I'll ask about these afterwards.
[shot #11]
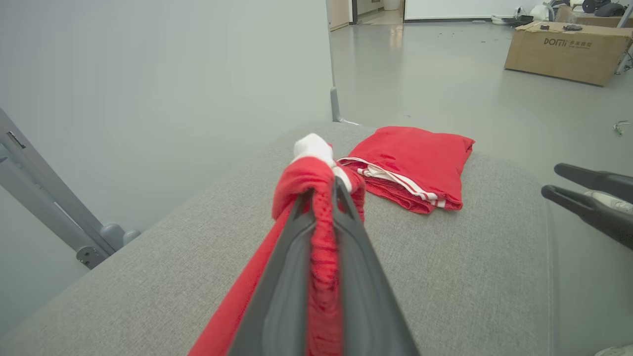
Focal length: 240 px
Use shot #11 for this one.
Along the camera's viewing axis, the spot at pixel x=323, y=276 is 2.9 inches out.
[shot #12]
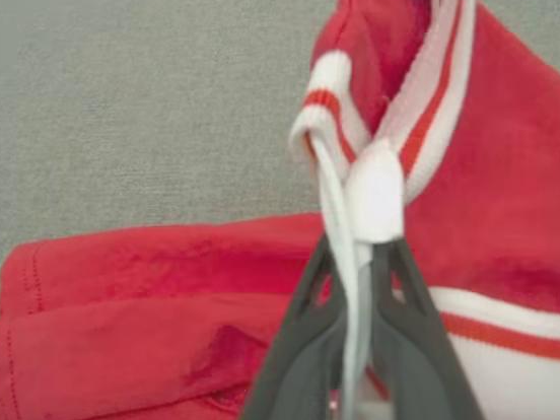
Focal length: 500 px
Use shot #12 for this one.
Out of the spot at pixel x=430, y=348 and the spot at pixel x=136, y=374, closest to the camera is the spot at pixel x=430, y=348.
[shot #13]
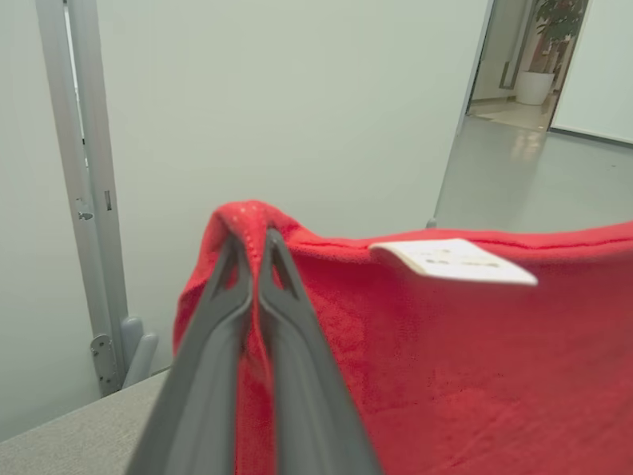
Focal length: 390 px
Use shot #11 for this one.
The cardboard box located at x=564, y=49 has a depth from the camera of 53.3 inches.
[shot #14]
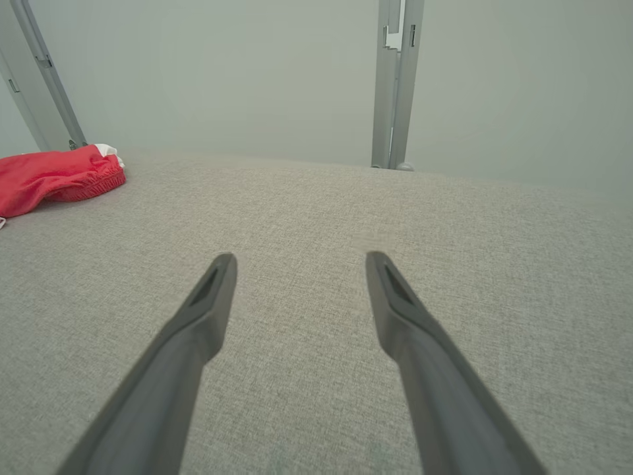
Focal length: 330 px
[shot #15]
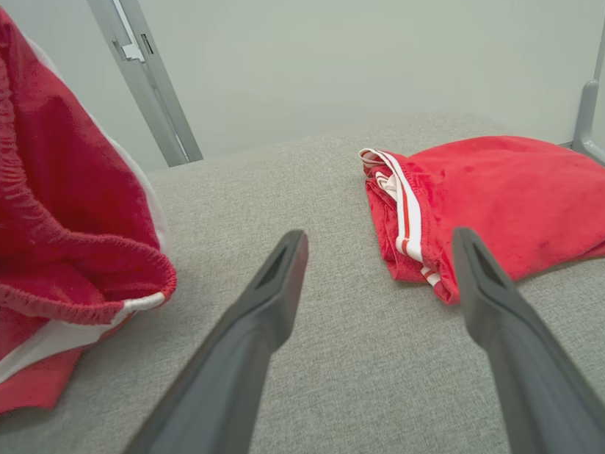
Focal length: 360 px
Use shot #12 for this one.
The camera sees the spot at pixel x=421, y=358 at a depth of 2.7 inches.
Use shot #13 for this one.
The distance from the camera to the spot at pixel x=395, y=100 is 37.8 inches.
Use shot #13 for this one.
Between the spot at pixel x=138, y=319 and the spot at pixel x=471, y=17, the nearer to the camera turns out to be the spot at pixel x=138, y=319.
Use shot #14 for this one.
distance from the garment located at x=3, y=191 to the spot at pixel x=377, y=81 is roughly 25.1 inches
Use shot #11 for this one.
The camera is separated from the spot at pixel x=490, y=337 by 8.2 inches.
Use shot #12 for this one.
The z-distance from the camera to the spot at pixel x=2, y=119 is 13.3 inches.
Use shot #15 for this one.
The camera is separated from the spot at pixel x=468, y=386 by 7.2 inches.
